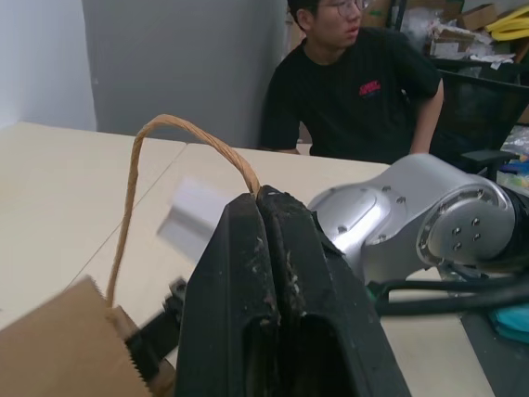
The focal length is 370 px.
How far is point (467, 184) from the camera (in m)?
0.19
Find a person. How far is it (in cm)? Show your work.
Location: (353, 72)
Endpoints: (293, 49), (437, 70)
Apparent size = √((437 - 293)² + (70 - 49)²) = 146 px
Physical size ≈ 38.9 cm
Depth = focal length · physical size / apparent size = 370 · 38.9 / 146 = 98.6 cm
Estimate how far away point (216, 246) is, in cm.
7.0
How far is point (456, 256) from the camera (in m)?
0.20
